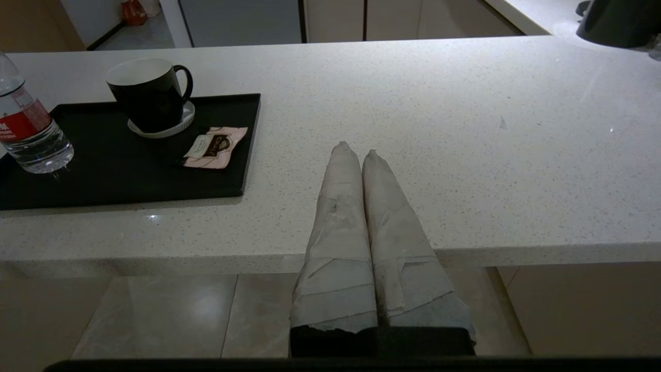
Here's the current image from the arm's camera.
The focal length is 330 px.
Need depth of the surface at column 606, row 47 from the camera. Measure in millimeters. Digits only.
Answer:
707
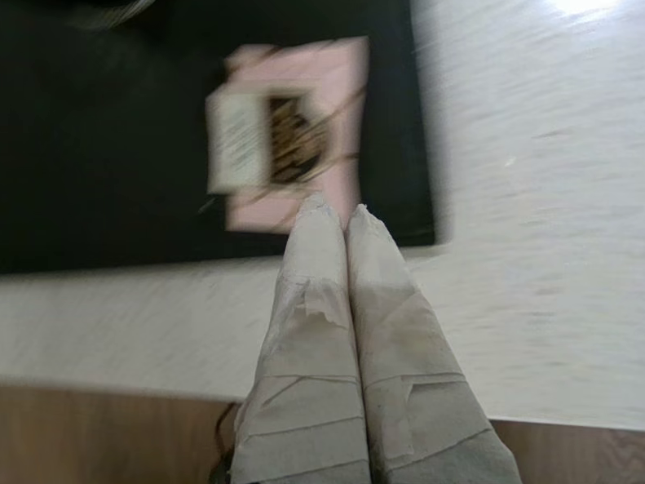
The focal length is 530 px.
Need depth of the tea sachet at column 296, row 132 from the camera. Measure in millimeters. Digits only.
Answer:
266
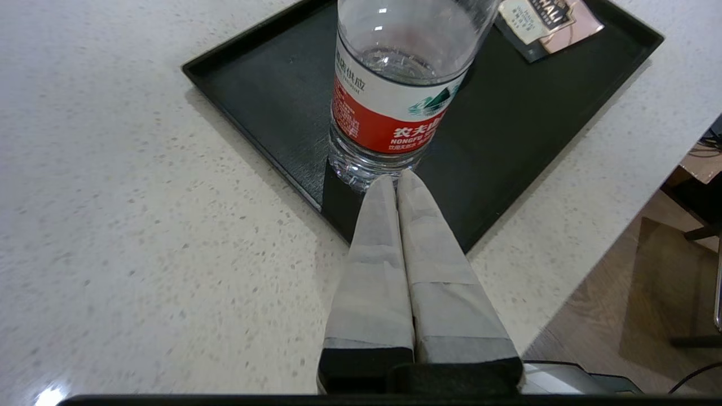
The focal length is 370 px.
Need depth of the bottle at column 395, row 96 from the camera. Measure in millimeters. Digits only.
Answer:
159
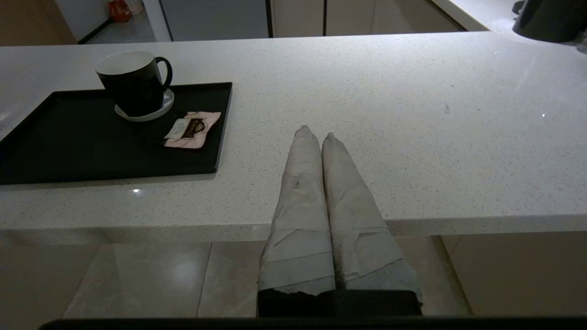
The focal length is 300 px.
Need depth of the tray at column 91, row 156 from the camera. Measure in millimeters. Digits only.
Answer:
450
